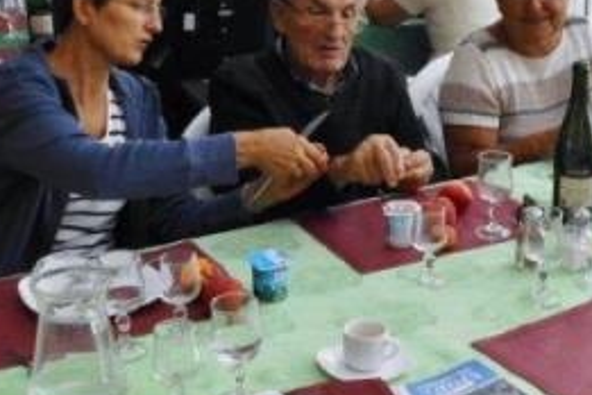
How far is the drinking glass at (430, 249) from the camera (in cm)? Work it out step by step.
Endpoints: (437, 205), (425, 285)
Physical size ≈ 13.5 cm
Size in the image = √((437 − 425)² + (285 − 205)²) = 81 px
Focal length ≈ 1040 px
Depth = focal length × physical size ÷ size in the image = 1040 × 13.5 ÷ 81 = 173.3 cm
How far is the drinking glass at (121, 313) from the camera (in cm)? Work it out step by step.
Endpoints: (119, 251), (134, 360)
Physical size ≈ 16.2 cm
Size in the image = √((134 − 119)² + (360 − 251)²) = 110 px
Depth = focal length × physical size ÷ size in the image = 1040 × 16.2 ÷ 110 = 153.2 cm
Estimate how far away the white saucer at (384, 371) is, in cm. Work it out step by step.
Endpoints: (315, 362), (408, 359)
Physical size ≈ 12.5 cm
Size in the image = √((408 − 315)² + (362 − 359)²) = 93 px
Depth = focal length × physical size ÷ size in the image = 1040 × 12.5 ÷ 93 = 139.8 cm
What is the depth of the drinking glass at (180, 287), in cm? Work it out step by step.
Endpoints: (180, 246), (188, 320)
Physical size ≈ 10.7 cm
Size in the image = √((188 − 180)² + (320 − 246)²) = 74 px
Depth = focal length × physical size ÷ size in the image = 1040 × 10.7 ÷ 74 = 150.4 cm
